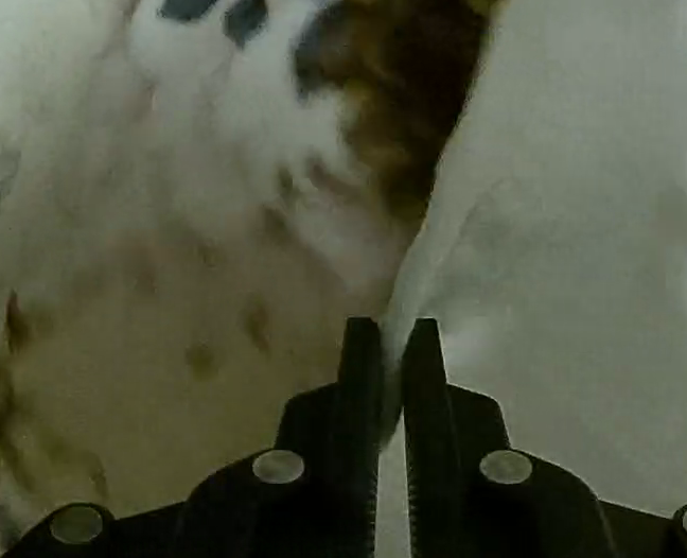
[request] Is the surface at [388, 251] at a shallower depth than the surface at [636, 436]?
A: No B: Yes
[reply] A: No
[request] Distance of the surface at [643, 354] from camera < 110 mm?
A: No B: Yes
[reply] A: No
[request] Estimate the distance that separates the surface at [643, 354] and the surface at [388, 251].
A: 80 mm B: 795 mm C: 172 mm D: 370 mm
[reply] A: 80 mm
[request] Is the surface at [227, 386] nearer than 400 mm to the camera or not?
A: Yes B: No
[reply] A: Yes
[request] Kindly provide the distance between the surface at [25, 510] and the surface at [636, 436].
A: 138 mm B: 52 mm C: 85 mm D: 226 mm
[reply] D: 226 mm
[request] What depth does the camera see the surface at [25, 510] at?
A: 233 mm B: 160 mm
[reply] A: 233 mm
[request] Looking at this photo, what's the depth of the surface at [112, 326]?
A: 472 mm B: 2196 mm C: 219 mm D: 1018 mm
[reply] C: 219 mm
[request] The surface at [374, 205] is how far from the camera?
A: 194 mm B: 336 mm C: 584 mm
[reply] A: 194 mm
